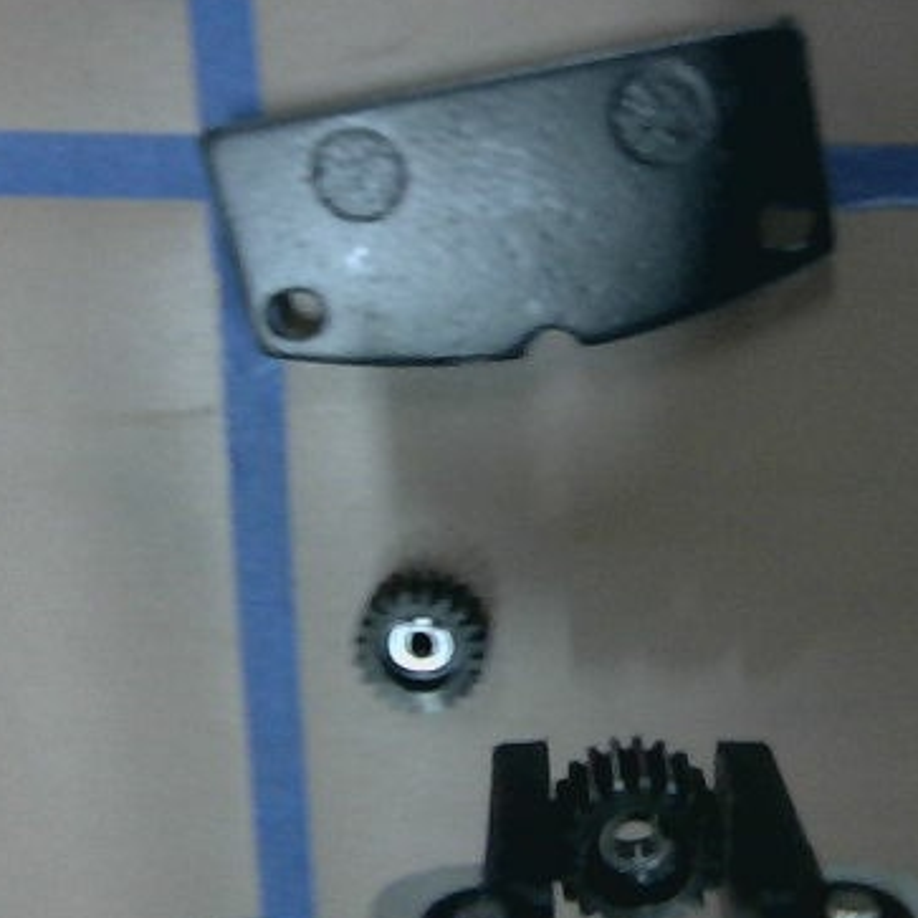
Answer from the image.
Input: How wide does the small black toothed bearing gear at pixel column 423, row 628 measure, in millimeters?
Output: 21 millimeters
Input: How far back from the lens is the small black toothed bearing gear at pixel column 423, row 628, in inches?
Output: 7.5 inches
